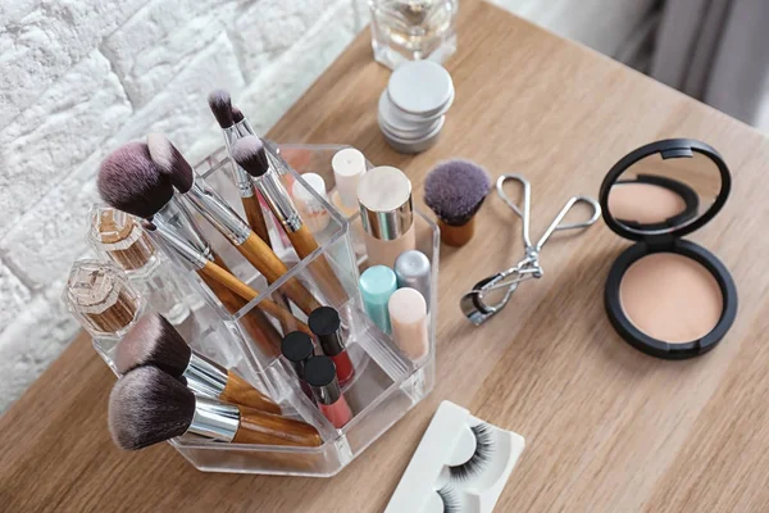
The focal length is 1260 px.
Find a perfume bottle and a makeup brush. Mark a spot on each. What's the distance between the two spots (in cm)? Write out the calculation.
Perfume bottle: at (137, 260), depth ≈ 70.6 cm
Makeup brush: at (190, 413), depth ≈ 62.9 cm
Gap across the image ≈ 8.6 cm
Depth gap = 70.6 - 62.9 = 7.7 cm
Distance = √(gap across the image² + depth gap²) = √(8.6² + 7.7²) = 11.5 cm
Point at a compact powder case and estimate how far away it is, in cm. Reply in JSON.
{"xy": [660, 259], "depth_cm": 74.8}
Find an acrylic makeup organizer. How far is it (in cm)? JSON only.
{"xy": [273, 371], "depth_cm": 69.8}
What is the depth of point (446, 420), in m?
0.716
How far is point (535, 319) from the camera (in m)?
0.741
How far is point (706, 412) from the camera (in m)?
0.703
